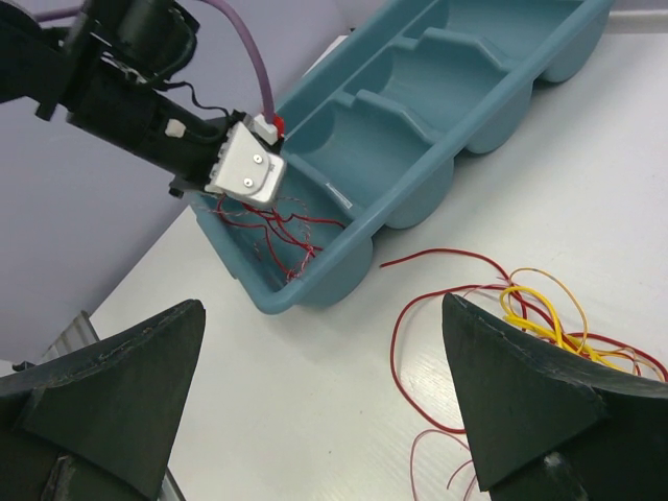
- the spot at (x=506, y=470) depth estimate (inches): 4
- sensor-to-spot at (x=497, y=34) distance (inches): 22
- the spot at (x=449, y=382) observed depth (inches): 14
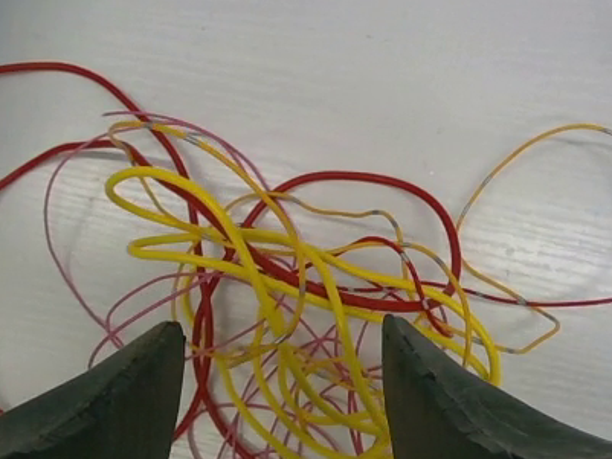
- the spot at (x=579, y=290) depth estimate (inches): 9
- sensor-to-spot at (x=417, y=394) distance (inches): 4
- the spot at (x=138, y=44) observed depth (inches): 10
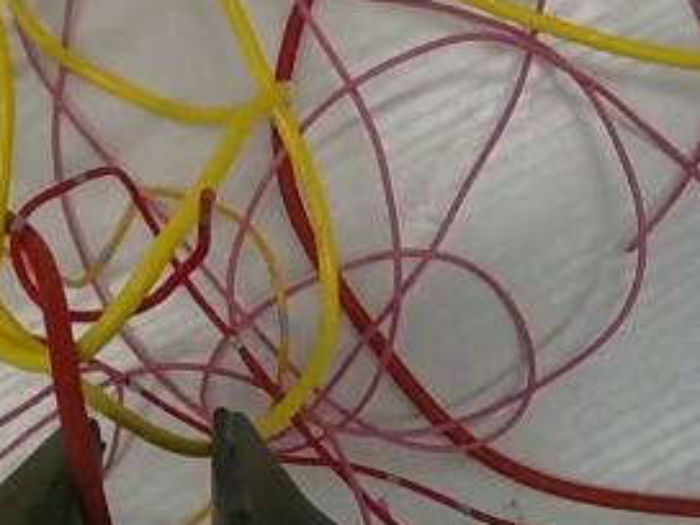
- the spot at (x=78, y=302) depth estimate (inches): 8
- sensor-to-spot at (x=189, y=315) distance (inches): 8
- the spot at (x=685, y=65) observed depth (inches): 7
